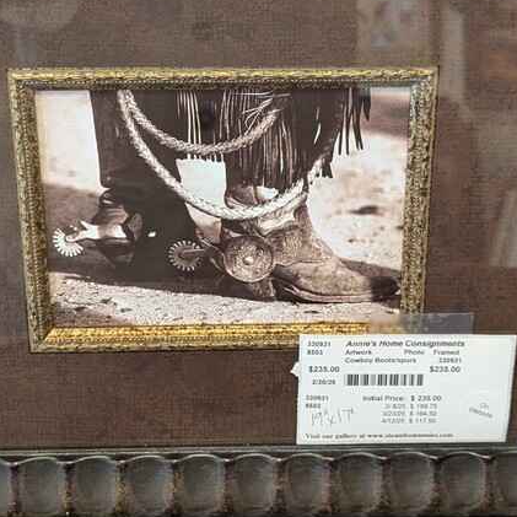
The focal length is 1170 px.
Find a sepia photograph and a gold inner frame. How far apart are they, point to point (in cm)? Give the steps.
Sepia photograph: at (229, 200), depth ≈ 57.7 cm
Gold inner frame: at (210, 79), depth ≈ 55.9 cm
Gap in the image plane ≈ 5.9 cm
Depth gap = 57.7 - 55.9 = 1.8 cm
Straight-line distance = sqrt(gap in the image plane^2 + depth gap^2) = sqrt(5.9^2 + 1.8^2) = 6.2 cm
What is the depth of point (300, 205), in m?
0.579
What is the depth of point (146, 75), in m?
0.557
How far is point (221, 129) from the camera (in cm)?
56.7
